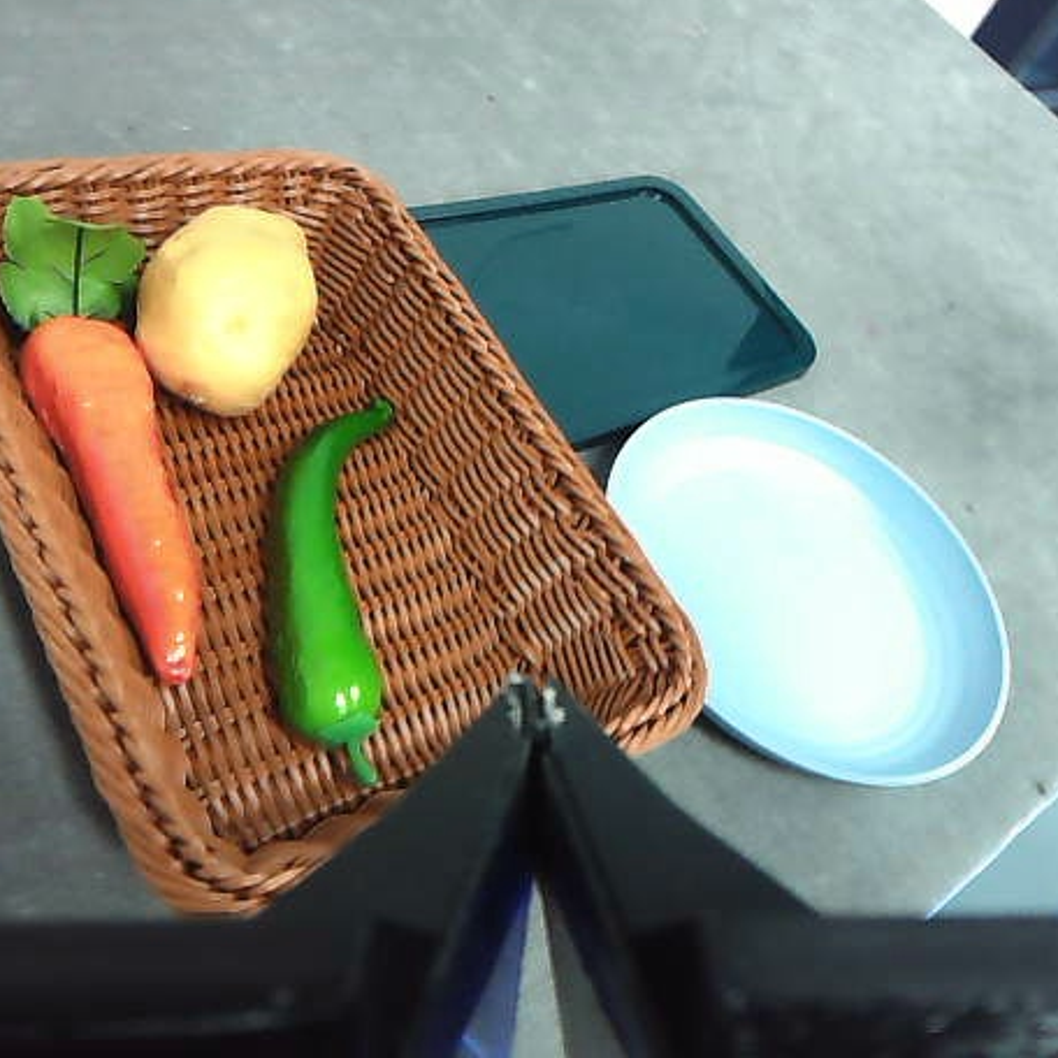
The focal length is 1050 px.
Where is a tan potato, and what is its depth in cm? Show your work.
Location: (228, 302)
Edge pixels: (154, 253), (300, 350)
Apparent span = sqrt((300 - 154)^2 + (350 - 253)^2) = 175 px
True span ≈ 6.2 cm
Depth = focal length * true span / apparent span = 1050 * 6.2 / 175 = 37.2 cm
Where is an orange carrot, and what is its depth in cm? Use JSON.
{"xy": [114, 479], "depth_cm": 34.8}
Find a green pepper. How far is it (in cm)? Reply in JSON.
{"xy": [321, 588], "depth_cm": 35.2}
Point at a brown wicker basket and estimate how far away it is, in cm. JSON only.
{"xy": [541, 548], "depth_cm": 40.2}
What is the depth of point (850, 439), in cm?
53.8
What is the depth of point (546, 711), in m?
0.119
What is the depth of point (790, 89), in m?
0.801
